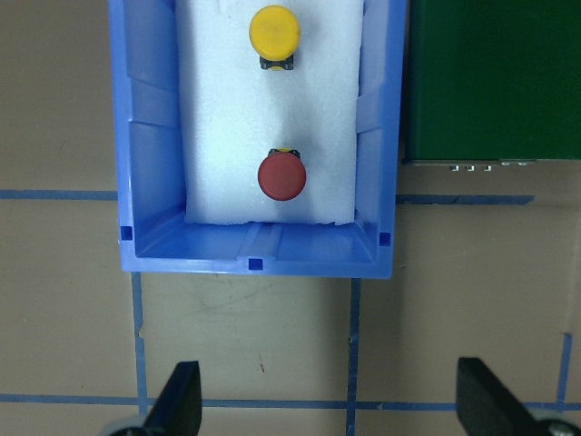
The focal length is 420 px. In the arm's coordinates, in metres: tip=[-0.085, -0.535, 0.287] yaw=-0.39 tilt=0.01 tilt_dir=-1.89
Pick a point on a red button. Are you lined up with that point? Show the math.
Red button: pixel (281, 172)
Spot straight below the gripper: (310, 269)
Gap right in the image ≈ -0.021 m
Gap up in the image ≈ 0.072 m
Image right, in the arm's axes = (cos(yaw), sin(yaw)) = (cos(-0.39), sin(-0.39)) = (0.925, -0.380)
Image up, in the arm's axes = (-sin(yaw), cos(yaw)) = (0.380, 0.925)
Move = gap right × image right + gap up × image up = -0.021 × (0.925, -0.380) + 0.072 × (0.380, 0.925) = (0.008, 0.075) m
Goal = tip + move = (-0.085, -0.535) + (0.008, 0.075) = (-0.077, -0.460) m
Length of the move = √(0.008² + 0.075²) = 0.075 m
Lined up (within 0.02 m)? 0.075 ≥ 0.02, so no
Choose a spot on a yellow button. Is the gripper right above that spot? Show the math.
Yellow button: pixel (275, 29)
Spot straight below the gripper: (310, 269)
Gap right in the image ≈ -0.022 m
Gap up in the image ≈ 0.178 m
Image right, in the arm's axes = (cos(yaw), sin(yaw)) = (cos(-0.39), sin(-0.39)) = (0.925, -0.380)
Image up, in the arm's axes = (-sin(yaw), cos(yaw)) = (0.380, 0.925)
Move = gap right × image right + gap up × image up = -0.022 × (0.925, -0.380) + 0.178 × (0.380, 0.925) = (0.047, 0.173) m
Goal = tip + move = (-0.085, -0.535) + (0.047, 0.173) = (-0.038, -0.362) m
Length of the move = √(0.047² + 0.173²) = 0.179 m
Lined up (within 0.02 m)? 0.179 ≥ 0.02, so no
